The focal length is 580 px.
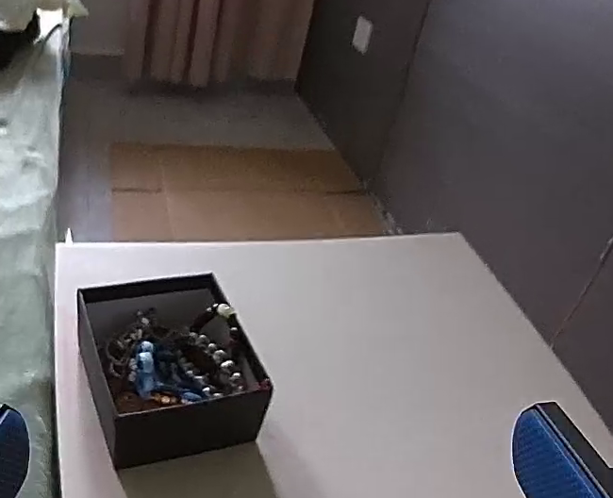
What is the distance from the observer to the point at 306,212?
1.454 meters

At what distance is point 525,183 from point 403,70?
0.526 metres

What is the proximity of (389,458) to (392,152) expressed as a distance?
3.769ft

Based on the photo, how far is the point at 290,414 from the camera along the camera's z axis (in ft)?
1.356

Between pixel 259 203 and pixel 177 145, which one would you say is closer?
pixel 259 203

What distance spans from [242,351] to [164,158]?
1236 millimetres

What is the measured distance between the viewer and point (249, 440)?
385 mm

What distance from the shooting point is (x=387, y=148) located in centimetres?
149.6

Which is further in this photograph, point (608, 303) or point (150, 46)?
point (150, 46)

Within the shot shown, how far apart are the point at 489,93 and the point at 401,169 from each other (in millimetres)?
375

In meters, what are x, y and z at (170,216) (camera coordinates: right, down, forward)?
(-0.317, -0.075, 1.328)

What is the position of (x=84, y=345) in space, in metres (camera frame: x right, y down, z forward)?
(-0.154, 0.068, 0.380)

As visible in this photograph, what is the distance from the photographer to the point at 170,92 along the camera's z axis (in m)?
1.877

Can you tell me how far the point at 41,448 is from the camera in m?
0.341

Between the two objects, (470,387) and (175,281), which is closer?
(175,281)

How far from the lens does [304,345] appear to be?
1.556 ft

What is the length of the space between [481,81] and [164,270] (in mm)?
868

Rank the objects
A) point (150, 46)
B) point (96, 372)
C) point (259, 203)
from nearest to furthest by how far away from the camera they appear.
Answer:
1. point (96, 372)
2. point (259, 203)
3. point (150, 46)

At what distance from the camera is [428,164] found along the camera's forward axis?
132.1cm

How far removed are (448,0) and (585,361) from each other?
0.826 meters

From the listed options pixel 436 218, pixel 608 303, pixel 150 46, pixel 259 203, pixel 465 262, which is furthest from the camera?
pixel 150 46

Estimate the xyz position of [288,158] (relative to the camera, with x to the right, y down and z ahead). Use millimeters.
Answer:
(-52, -259, 1663)

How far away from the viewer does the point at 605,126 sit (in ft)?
2.741
